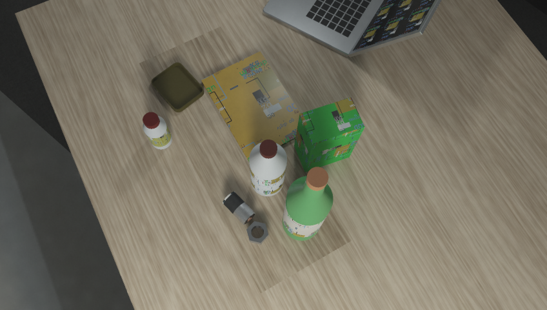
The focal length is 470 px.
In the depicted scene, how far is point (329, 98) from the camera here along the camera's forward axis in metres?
1.027

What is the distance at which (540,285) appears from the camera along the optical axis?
2.953ft

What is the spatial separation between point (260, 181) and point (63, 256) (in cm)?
62.1

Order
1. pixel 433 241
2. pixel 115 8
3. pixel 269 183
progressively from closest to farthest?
pixel 269 183 → pixel 433 241 → pixel 115 8

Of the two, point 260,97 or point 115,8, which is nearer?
point 260,97

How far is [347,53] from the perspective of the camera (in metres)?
1.054

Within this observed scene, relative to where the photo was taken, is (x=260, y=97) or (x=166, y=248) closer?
(x=166, y=248)

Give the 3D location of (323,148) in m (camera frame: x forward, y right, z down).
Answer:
(0.859, 0.092, -0.012)

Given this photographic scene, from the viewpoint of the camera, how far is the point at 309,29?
107.3cm

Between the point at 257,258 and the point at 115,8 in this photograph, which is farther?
the point at 115,8

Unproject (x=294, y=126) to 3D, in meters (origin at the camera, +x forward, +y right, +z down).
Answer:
(0.992, 0.045, -0.061)

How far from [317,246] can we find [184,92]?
1.437 ft

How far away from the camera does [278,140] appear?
0.981 m

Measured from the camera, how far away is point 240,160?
3.194 ft

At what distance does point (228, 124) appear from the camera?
991mm

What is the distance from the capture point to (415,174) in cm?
97.2

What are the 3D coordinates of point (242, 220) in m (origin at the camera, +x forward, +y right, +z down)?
(0.903, -0.059, 0.127)

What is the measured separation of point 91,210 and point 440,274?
1.236 meters

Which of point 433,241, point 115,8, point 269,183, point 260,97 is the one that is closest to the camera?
point 269,183

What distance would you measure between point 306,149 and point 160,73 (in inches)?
14.97

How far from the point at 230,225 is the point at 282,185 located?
130 millimetres

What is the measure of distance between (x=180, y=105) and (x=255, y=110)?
16.3 centimetres

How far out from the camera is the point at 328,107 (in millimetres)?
841
